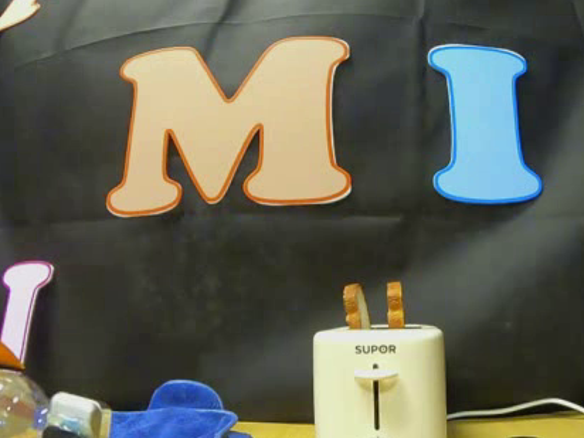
Q: what is distance of the cream toaster located at <379, 406> to the camera
(Unit: cm)
A: Somewhere near 36.7 cm.
Q: what is distance of the blue cloth located at <173, 434> to the camera
(Unit: cm)
A: Somewhere near 43.3 cm.
Q: what is distance of point <224, 29> to the camera
(Unit: cm)
A: Somewhere near 77.3 cm.
Q: what is distance of point <420, 296> to the camera
(Unit: cm)
A: Somewhere near 62.7 cm.
Q: what is distance of point <566, 193> to the camera
(Unit: cm)
A: Somewhere near 59.0 cm.
Q: what is distance of point <270, 231> to the camera
(Unit: cm)
A: Somewhere near 67.9 cm.
Q: Find the real distance, not the image one, between the blue cloth located at <173, 434> and the cream toaster located at <379, 406>. (Unit: cm)
A: Roughly 23.3 cm in a straight line.
Q: distance camera point <71, 163>
(Unit: cm)
A: Somewhere near 75.2 cm.
